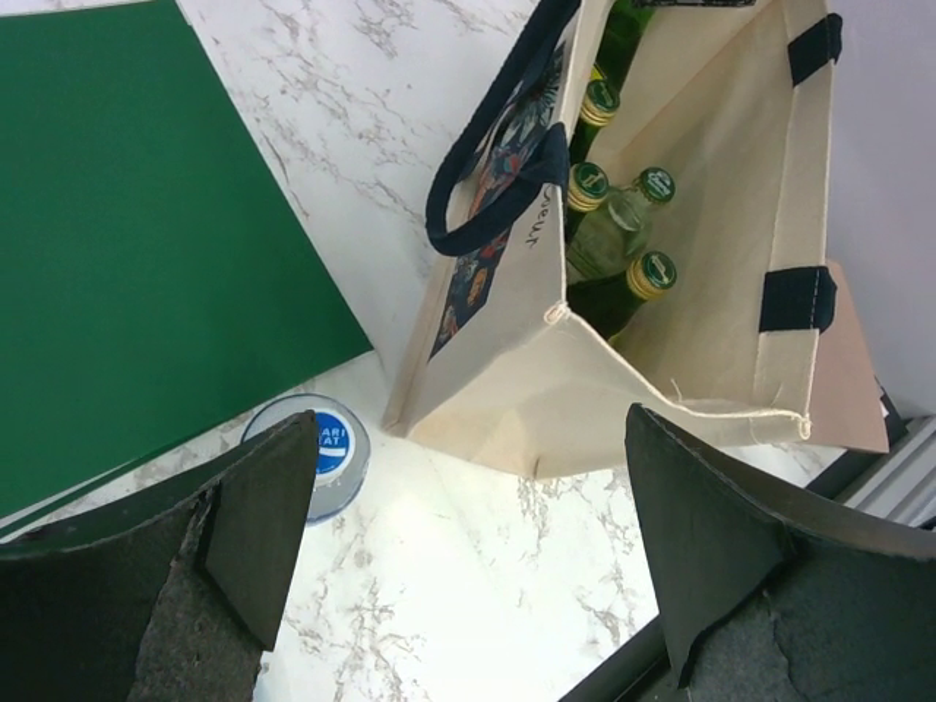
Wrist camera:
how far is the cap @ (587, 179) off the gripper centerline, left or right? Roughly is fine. Compared with the fingertips, the cap @ (587, 179) sits off to the side by 3 in right.
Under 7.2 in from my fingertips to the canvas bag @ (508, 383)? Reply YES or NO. YES
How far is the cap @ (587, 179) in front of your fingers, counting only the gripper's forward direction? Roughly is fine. The axial distance from the jaws to the cap @ (587, 179) is 9 in.
